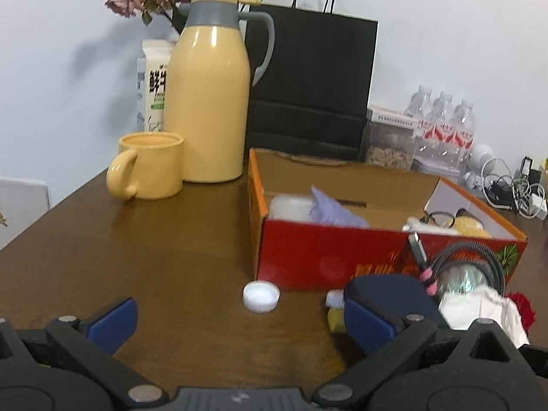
Find the true width of the white lid @ (261,296).
Answer: 1.2 in
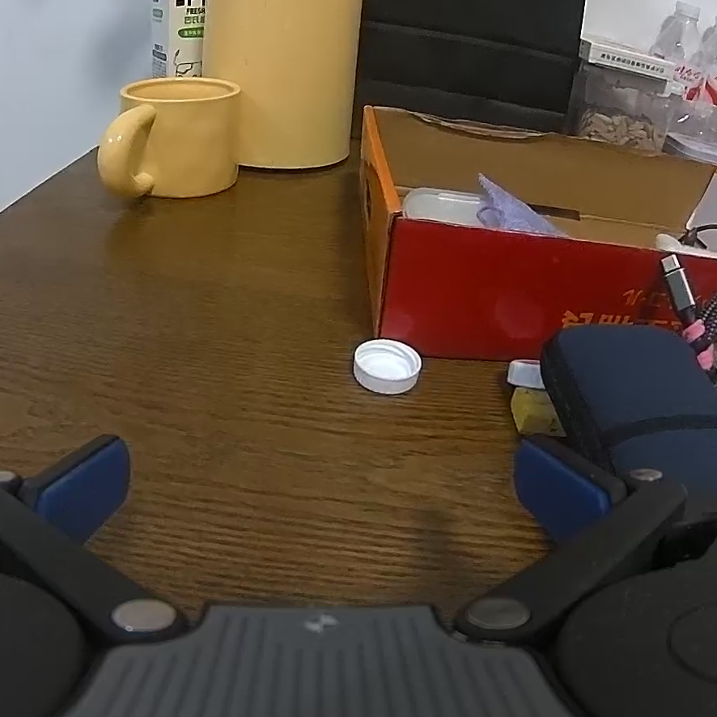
Find the true width of the white bottle cap @ (388,365).
Options: 1.2 in | 6.8 in | 3.8 in | 2.1 in
Answer: 1.2 in
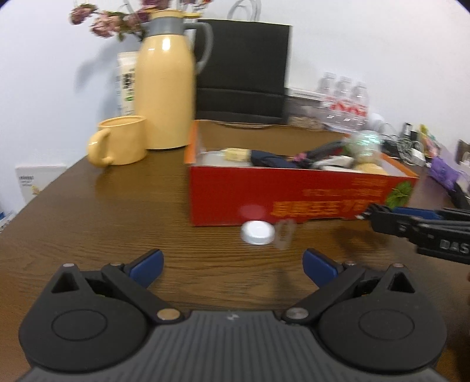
Find the true width of the small white round cap @ (257,232).
Options: 1.4 in | 0.6 in | 0.4 in | 0.9 in
Answer: 1.4 in
